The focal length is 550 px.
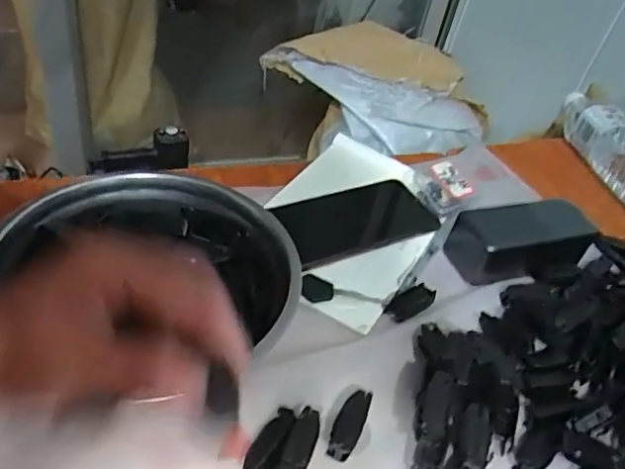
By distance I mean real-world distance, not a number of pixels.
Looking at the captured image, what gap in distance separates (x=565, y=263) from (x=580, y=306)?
0.047m

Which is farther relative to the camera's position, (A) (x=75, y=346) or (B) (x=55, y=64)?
(B) (x=55, y=64)

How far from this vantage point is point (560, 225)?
489 mm

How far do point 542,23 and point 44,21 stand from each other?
3.492 ft

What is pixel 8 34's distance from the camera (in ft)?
5.784

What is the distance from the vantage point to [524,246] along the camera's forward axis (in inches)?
18.80

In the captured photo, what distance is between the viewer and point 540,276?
1.599 ft

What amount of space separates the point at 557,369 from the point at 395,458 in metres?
0.149

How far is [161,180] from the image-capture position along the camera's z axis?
44.3cm

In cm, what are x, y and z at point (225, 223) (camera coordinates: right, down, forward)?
(-6.9, -0.9, 44.1)

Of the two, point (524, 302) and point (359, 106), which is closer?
point (524, 302)

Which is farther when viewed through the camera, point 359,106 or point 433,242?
point 359,106

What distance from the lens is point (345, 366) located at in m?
0.400

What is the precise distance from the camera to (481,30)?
1.244 m

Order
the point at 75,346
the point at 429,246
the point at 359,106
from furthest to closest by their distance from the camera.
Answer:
1. the point at 359,106
2. the point at 429,246
3. the point at 75,346

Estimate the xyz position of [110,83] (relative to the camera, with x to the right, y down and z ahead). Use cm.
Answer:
(-50.5, -37.7, 138.7)

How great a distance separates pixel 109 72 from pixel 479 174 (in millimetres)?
1069

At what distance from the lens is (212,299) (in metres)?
0.224

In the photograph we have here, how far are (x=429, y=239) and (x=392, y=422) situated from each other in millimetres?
195

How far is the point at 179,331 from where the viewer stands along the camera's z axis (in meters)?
0.210

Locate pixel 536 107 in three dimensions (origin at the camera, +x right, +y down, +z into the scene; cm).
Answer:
(57.7, -32.8, 143.1)

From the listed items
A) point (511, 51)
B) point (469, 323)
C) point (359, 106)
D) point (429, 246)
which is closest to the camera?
point (469, 323)

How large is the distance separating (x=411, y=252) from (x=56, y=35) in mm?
998
